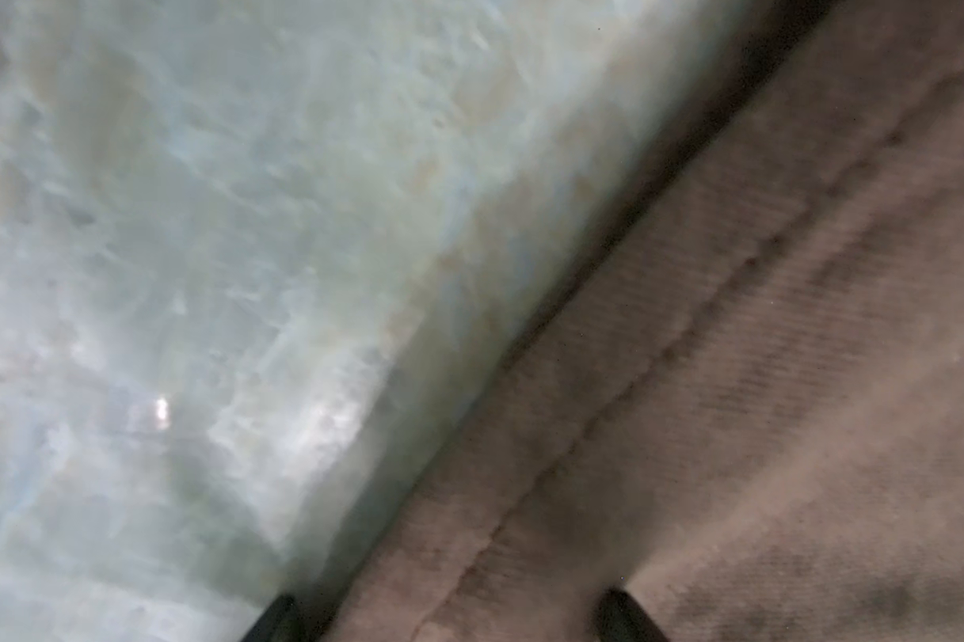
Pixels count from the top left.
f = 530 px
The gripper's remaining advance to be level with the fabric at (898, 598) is eight millimetres.
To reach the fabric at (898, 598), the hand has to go right.
